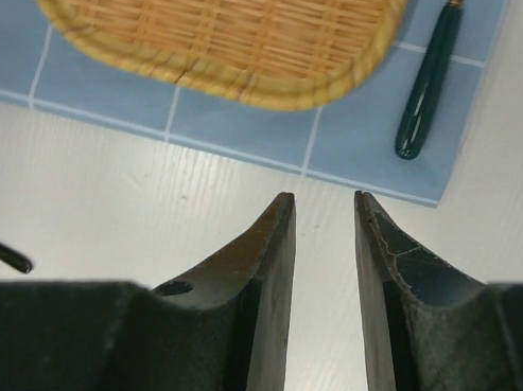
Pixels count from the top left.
You're trying to reach the green-handled gold spoon at pixel <419, 110>. Move left or right?
Answer: My answer: right.
How far forward of the tool tip is the green-handled gold spoon at pixel <419, 110>, along the tool axis?
Answer: 9.1 centimetres forward.
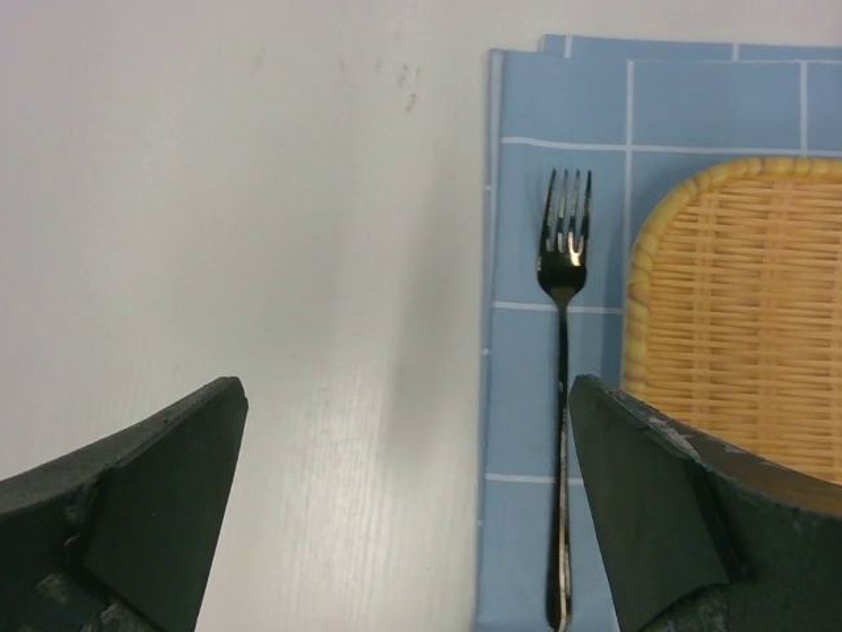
You're trying to reach the fork. Move left or right?
Answer: My answer: right.
How far forward of the tool tip is the fork, along the tool axis?
Answer: 12.0 centimetres forward.
